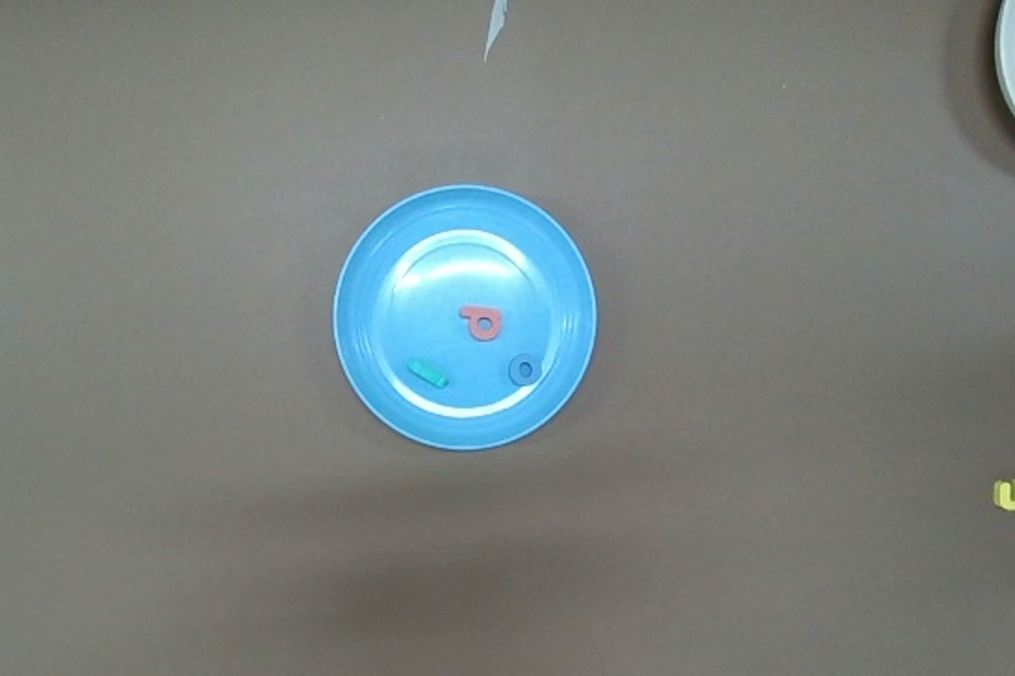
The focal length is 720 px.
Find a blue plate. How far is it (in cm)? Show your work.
Position in the image: (385, 268)
Edges: (336, 350), (592, 286)
Apparent size = √((592 - 336)² + (350 - 286)²) = 264 px
Real size ≈ 19.8 cm
Distance = focal length · real size / apparent size = 720 · 19.8 / 264 = 54.0 cm
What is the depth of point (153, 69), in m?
0.531
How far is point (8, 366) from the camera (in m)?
0.558
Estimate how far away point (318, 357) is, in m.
0.564
